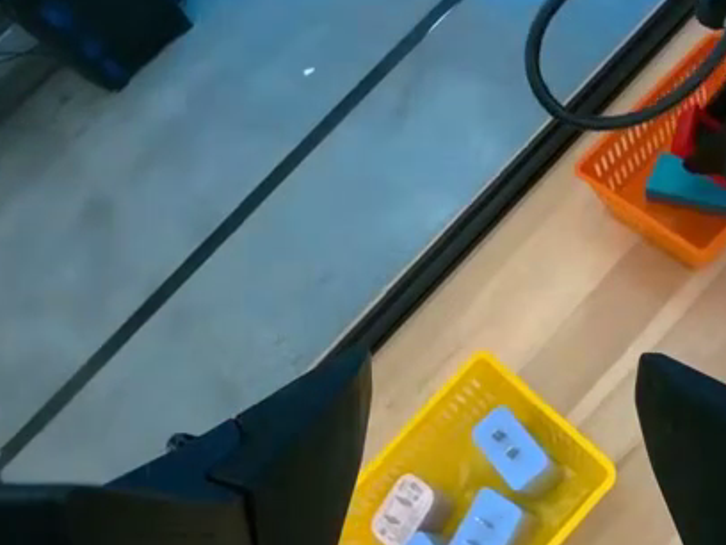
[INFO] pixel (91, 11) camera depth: 8.0 ft
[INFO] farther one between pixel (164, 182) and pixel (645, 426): pixel (164, 182)
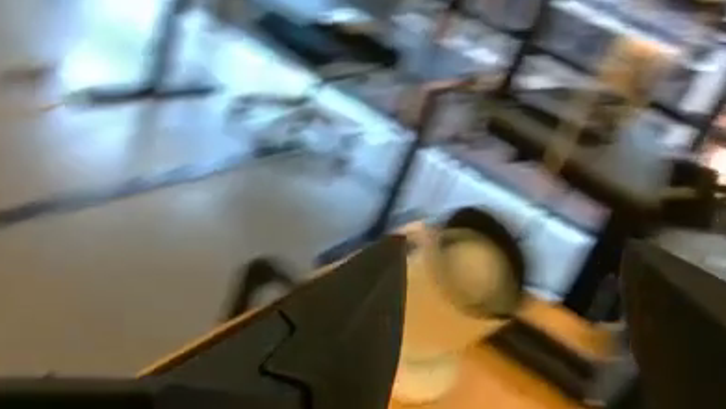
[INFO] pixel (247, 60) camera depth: 12.4 ft
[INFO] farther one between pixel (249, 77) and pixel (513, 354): pixel (249, 77)
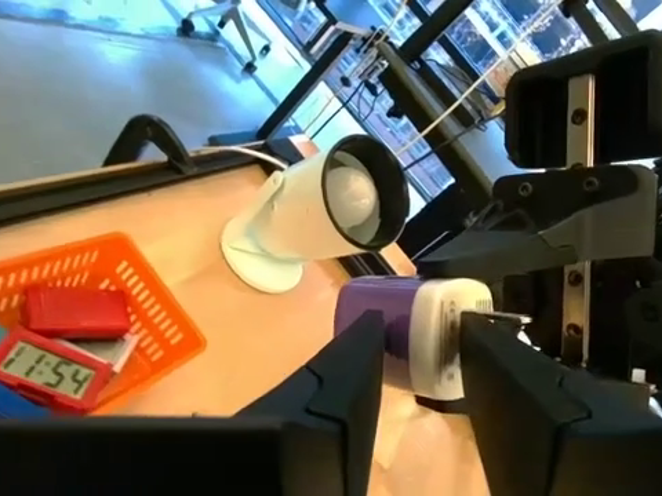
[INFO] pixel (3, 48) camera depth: 5.4 ft
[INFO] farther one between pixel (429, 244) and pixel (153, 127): pixel (429, 244)
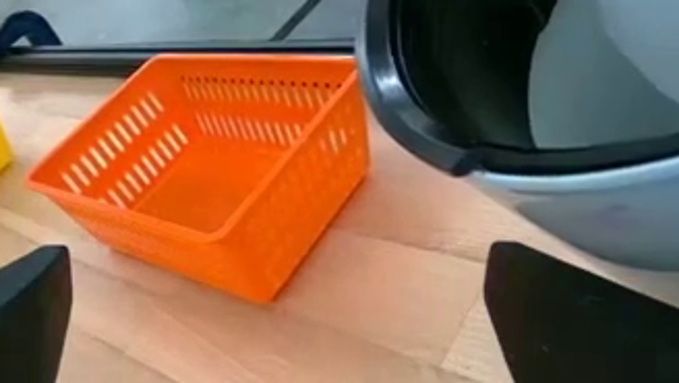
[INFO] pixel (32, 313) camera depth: 0.3 ft
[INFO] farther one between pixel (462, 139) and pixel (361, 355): pixel (361, 355)
